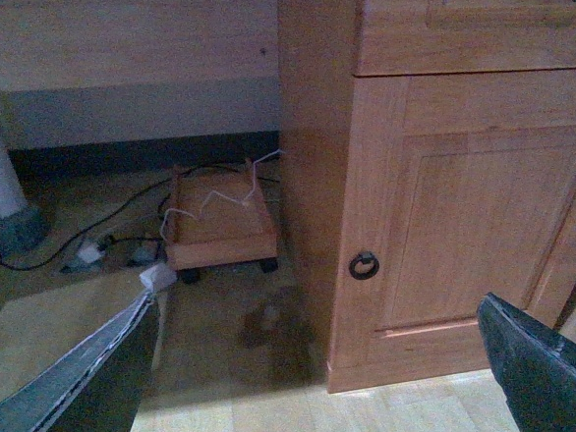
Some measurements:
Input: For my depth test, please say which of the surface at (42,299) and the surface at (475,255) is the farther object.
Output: surface at (42,299)
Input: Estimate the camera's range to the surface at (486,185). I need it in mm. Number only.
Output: 491
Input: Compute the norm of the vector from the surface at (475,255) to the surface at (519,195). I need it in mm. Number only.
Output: 99
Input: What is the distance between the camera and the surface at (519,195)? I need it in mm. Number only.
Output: 509
